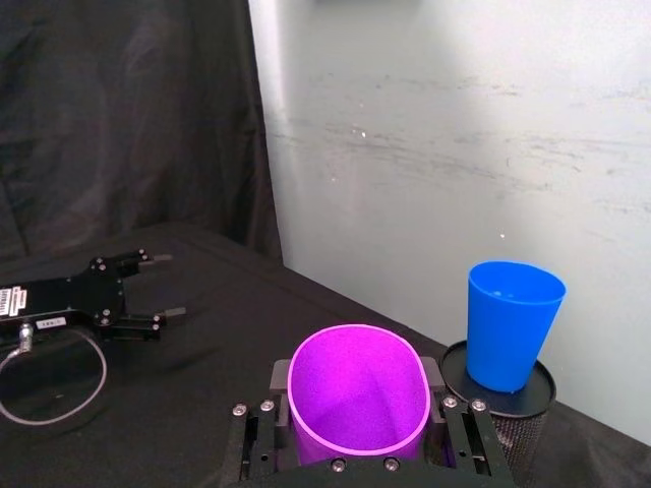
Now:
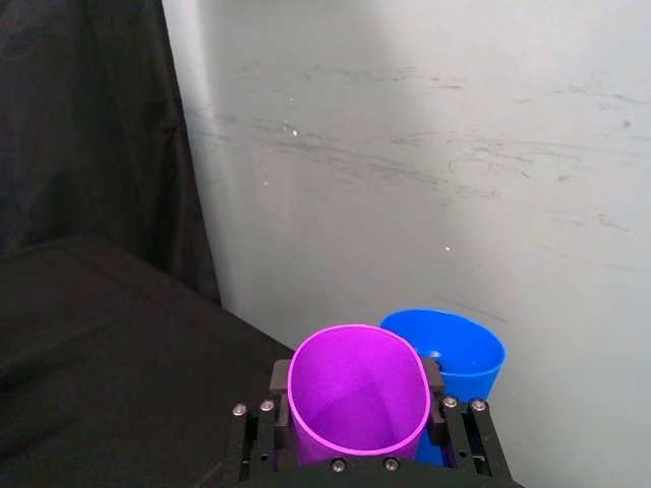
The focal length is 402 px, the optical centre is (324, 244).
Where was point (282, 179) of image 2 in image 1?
[349, 175]
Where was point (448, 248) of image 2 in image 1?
[502, 235]
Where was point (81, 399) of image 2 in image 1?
[215, 336]
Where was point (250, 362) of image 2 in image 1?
[342, 317]
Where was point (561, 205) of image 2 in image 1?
[609, 195]
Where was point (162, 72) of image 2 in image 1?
[247, 82]
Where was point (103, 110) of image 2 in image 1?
[200, 114]
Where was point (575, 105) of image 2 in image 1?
[623, 108]
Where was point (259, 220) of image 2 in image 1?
[325, 212]
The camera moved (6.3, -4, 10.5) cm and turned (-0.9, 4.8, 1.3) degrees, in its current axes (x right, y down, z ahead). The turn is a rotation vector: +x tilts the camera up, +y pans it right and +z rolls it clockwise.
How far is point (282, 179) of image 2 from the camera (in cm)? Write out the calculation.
Same point in image 1: (349, 175)
Lens distortion: small
With the camera's turn undone = (349, 175) rotated by (0.9, -4.8, -1.3) degrees = (314, 168)
Shift in x = 314 - 282 = 32 px
Pixels from centre = 314 - 324 = -10 px
Depth = (focal length × move right - pixels from centre × move ahead) / shift = (402 × 6.3 - (-10) × 10.5) / 32 = (2532.6 - (-105)) / 32 = 2637.6 / 32 = 82.4 cm
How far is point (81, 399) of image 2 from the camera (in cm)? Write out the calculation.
Same point in image 1: (215, 336)
Lens distortion: small
With the camera's turn undone = (215, 336) rotated by (0.9, -4.8, -1.3) degrees = (181, 335)
Shift in x = 181 - 81 = 100 px
Pixels from centre = 181 - 324 = -143 px
Depth = (focal length × move right - pixels from centre × move ahead) / shift = (402 × 6.3 - (-143) × 10.5) / 100 = (2532.6 - (-1501.5)) / 100 = 4034.1 / 100 = 40.3 cm
